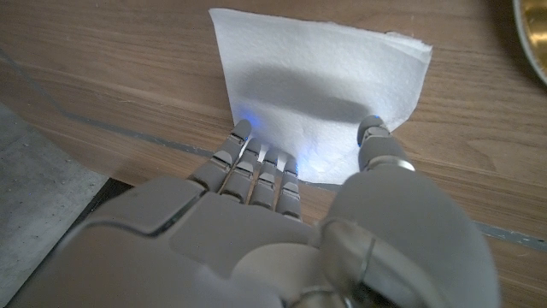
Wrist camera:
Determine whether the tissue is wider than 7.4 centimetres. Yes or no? yes
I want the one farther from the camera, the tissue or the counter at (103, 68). the counter
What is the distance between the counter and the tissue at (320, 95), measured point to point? 24.1 centimetres
